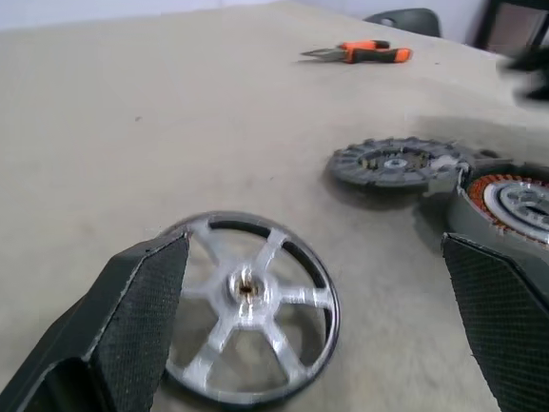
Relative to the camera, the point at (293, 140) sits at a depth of 303 millimeters.
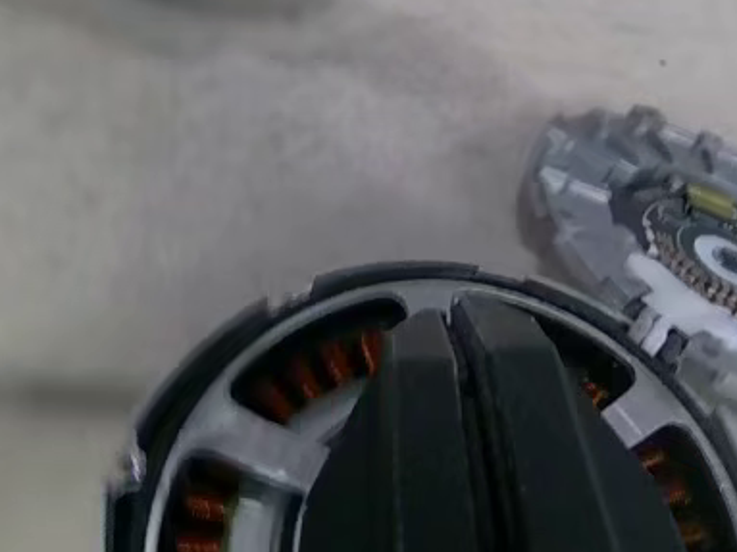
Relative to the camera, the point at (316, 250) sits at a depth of 165 millimeters.
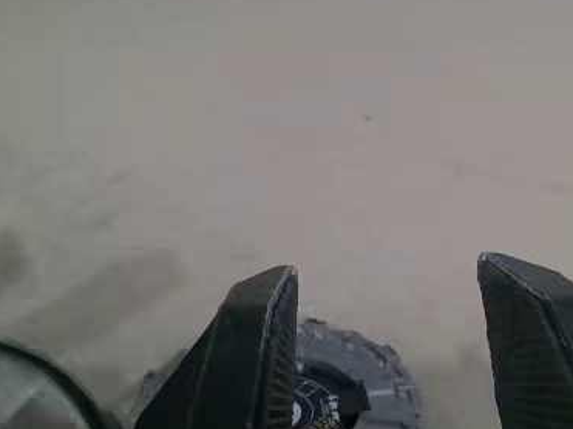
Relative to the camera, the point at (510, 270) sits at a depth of 85 millimeters.
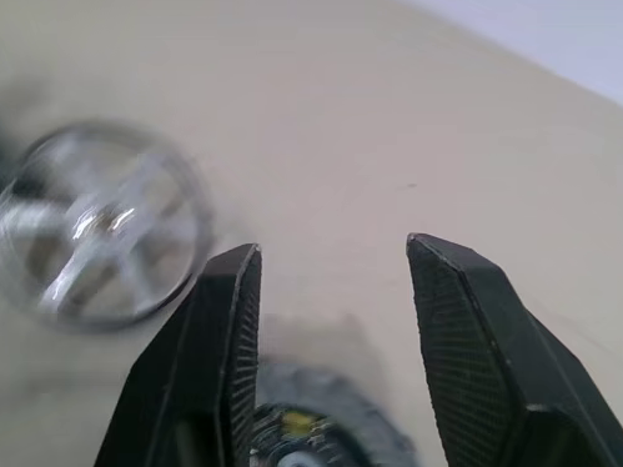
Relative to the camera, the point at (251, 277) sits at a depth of 86 millimeters.
